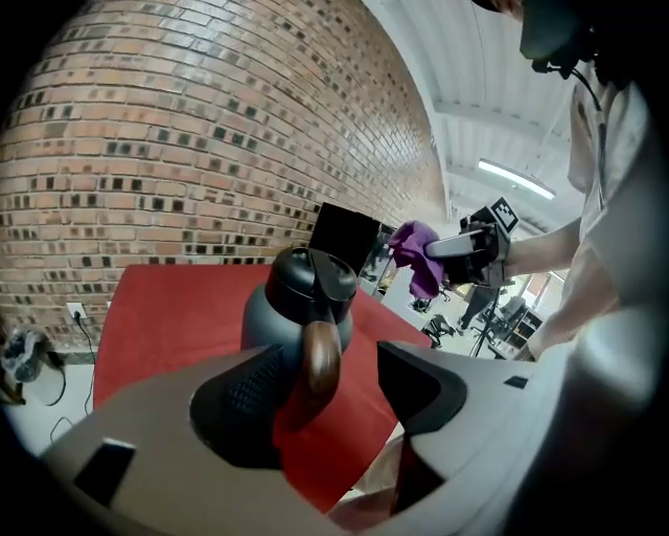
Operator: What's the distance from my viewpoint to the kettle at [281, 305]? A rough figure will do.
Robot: 115 mm.
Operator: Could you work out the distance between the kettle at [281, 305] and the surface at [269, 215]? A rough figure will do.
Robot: 729 mm.
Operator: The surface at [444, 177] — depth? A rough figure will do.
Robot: 2596 mm.
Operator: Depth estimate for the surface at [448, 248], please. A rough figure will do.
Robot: 205 mm.
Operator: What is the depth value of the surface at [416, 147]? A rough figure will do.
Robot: 1357 mm.
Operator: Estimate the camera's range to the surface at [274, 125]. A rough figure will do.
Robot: 526 mm.
